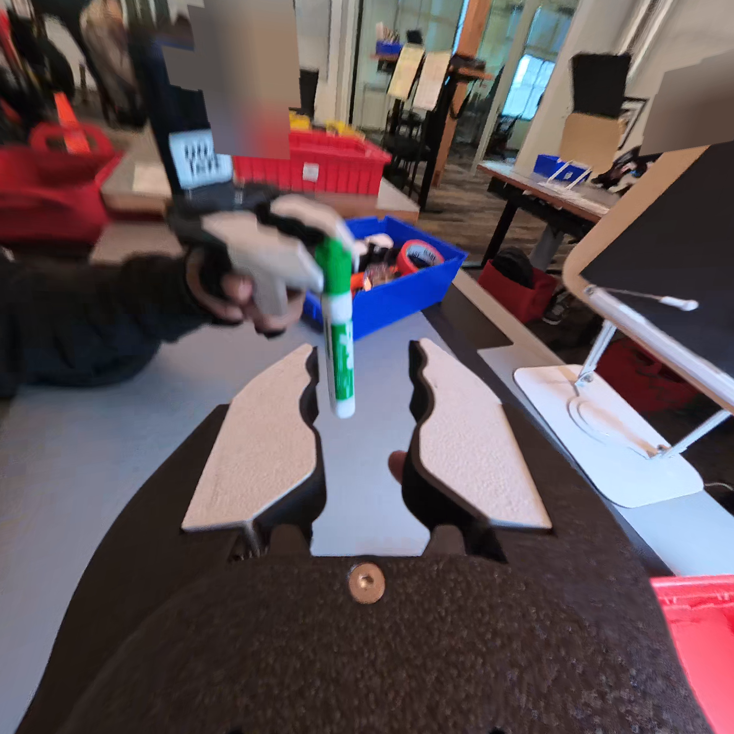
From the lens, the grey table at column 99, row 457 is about 30.2 cm away.
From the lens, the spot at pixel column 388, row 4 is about 453.5 cm away.
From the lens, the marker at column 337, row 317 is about 17.0 cm away.
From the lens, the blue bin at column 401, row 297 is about 50.0 cm away.
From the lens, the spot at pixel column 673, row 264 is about 33.1 cm away.
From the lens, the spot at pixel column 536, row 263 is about 226.6 cm away.
